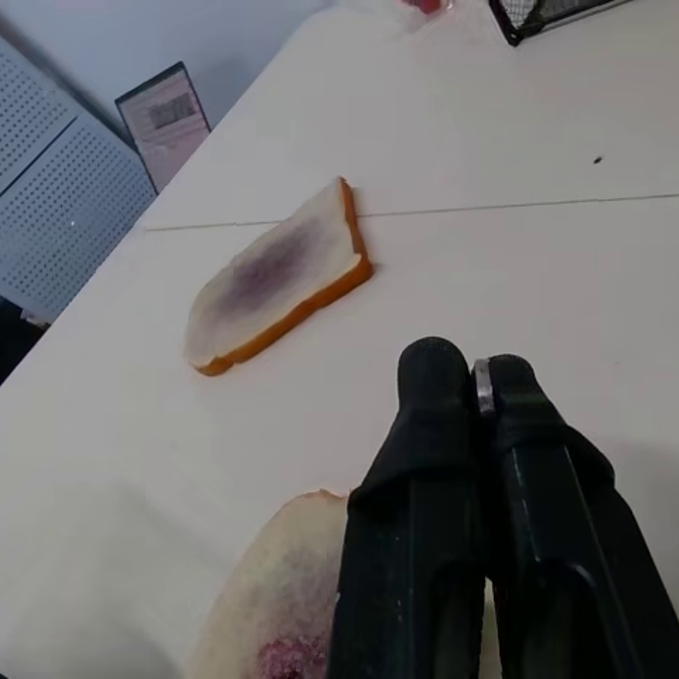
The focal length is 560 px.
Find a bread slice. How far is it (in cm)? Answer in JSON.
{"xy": [309, 260], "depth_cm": 32.4}
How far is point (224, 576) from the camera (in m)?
0.23
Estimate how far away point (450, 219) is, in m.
0.29
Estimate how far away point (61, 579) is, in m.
0.30
